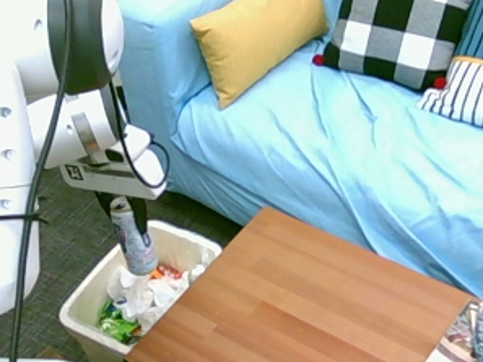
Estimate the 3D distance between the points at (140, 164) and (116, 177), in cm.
6.7
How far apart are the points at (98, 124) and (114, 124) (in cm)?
2.2
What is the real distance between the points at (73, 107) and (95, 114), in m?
0.029
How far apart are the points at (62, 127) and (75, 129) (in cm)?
1.7
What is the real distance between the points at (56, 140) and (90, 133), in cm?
4.6
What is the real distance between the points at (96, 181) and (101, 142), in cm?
19.3
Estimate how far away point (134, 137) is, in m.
1.020
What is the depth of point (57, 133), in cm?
88.1
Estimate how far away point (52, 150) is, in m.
0.887
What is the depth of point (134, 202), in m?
1.096
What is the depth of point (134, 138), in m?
1.017
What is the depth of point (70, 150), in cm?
89.7
